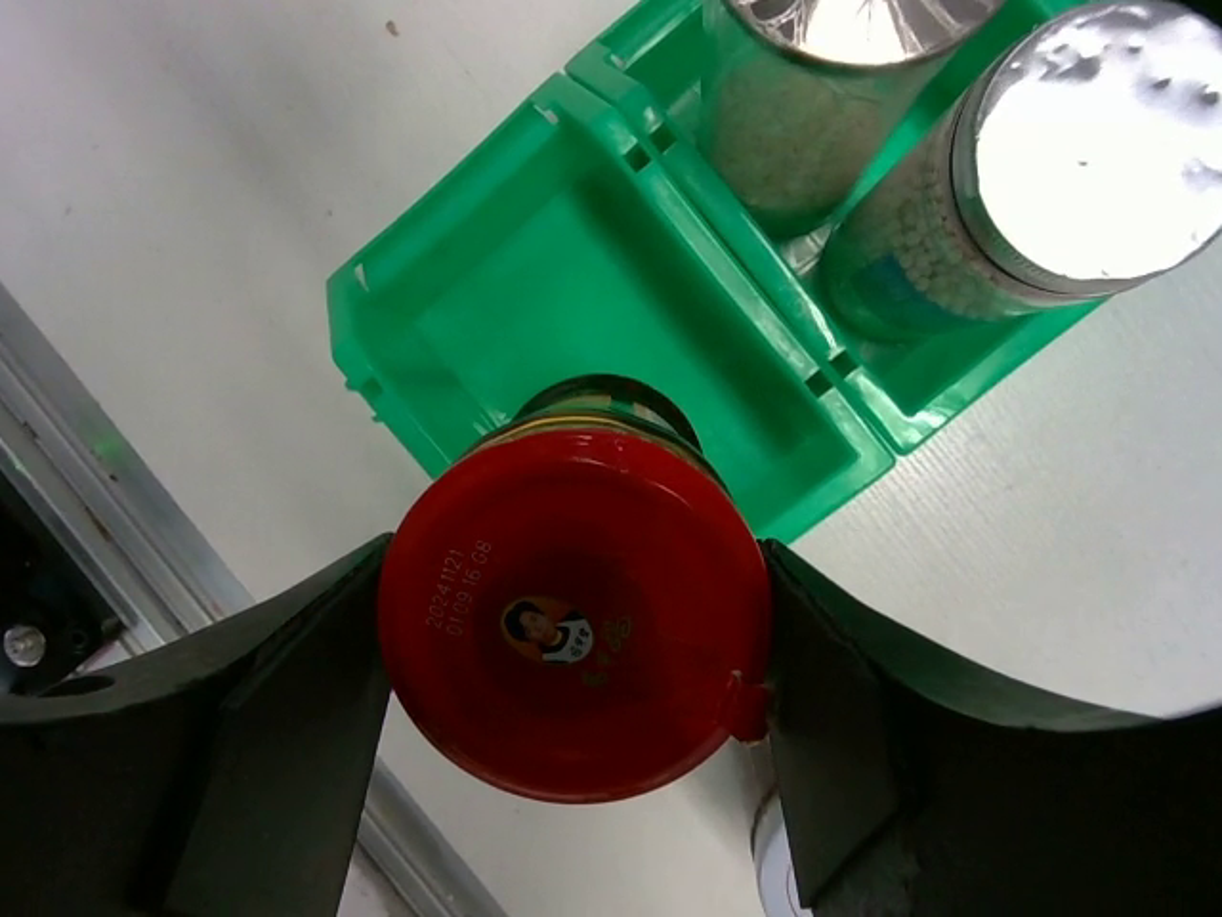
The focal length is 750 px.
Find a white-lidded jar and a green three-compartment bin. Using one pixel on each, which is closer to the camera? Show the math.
White-lidded jar: pixel (1066, 182), depth ≈ 15.2 cm
Green three-compartment bin: pixel (583, 247), depth ≈ 30.3 cm
Depths: 15.2 < 30.3
Closer: white-lidded jar
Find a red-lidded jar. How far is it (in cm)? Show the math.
Location: (575, 602)
Edges: (486, 438), (660, 786)
Size in pixels = sqrt((660 - 486)^2 + (786 - 438)^2) = 389 px
Physical size ≈ 6.1 cm
Distance from the camera = focal length * physical size / size in pixels = 750 * 6.1 / 389 = 11.8 cm
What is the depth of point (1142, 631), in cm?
30.6
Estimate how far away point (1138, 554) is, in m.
0.303
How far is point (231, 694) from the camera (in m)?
0.080
